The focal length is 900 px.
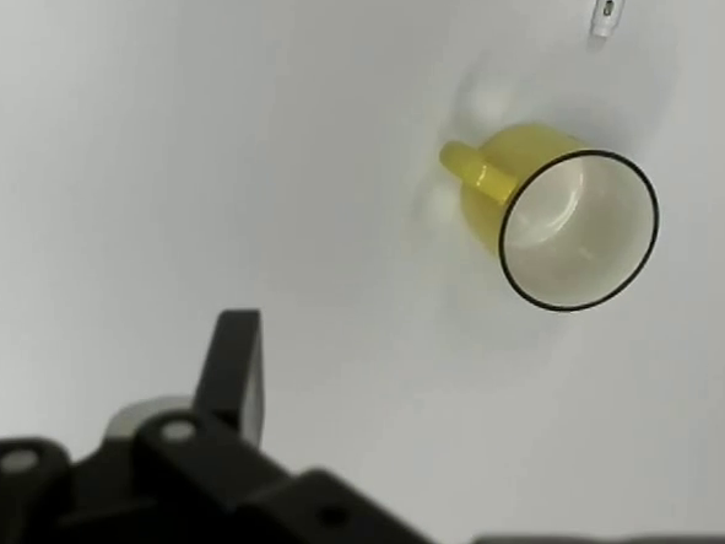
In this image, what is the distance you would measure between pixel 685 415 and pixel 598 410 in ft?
0.244

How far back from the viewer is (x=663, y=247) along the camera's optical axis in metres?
0.628

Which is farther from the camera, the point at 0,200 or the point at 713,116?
the point at 713,116

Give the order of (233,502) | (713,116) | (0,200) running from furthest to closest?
(713,116) > (0,200) > (233,502)

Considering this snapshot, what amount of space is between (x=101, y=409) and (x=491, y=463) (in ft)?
0.928

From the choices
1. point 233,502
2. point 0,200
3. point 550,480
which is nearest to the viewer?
point 233,502

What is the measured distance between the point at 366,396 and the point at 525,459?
0.462ft

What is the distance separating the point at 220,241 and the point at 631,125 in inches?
10.81

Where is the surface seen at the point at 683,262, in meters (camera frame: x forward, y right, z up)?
(0.636, 0.225, 0.007)

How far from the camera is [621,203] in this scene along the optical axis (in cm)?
53.6

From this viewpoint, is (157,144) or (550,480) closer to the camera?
(157,144)

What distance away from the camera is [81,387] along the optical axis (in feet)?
1.887

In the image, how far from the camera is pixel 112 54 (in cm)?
49.7

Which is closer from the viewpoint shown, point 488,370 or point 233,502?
point 233,502

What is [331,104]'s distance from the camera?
536mm

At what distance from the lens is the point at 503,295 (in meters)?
0.615

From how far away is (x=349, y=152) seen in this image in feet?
1.806

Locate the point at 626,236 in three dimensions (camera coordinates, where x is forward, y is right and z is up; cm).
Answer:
(53.6, 15.6, 2.1)

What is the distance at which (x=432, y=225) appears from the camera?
58.2 centimetres

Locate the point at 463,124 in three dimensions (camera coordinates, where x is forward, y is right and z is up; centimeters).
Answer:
(56.0, 6.2, 9.2)

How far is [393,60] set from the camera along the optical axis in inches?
21.00

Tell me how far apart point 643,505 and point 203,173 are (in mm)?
440

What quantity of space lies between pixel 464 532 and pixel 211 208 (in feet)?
1.064
